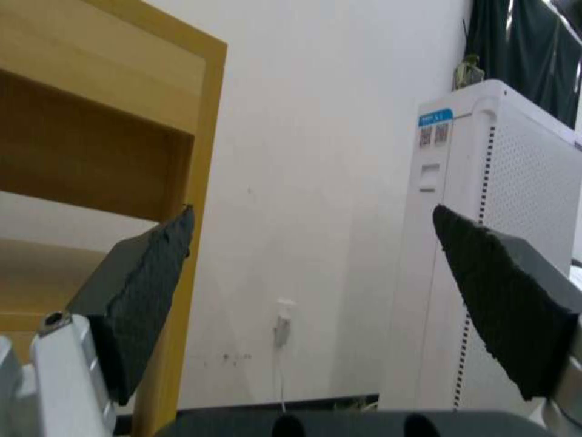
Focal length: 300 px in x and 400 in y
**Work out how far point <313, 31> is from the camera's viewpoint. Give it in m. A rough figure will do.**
1.2

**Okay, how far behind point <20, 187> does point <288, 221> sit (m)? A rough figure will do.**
0.7

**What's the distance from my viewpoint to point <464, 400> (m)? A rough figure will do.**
0.8

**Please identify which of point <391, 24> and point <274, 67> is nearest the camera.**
point <274, 67>

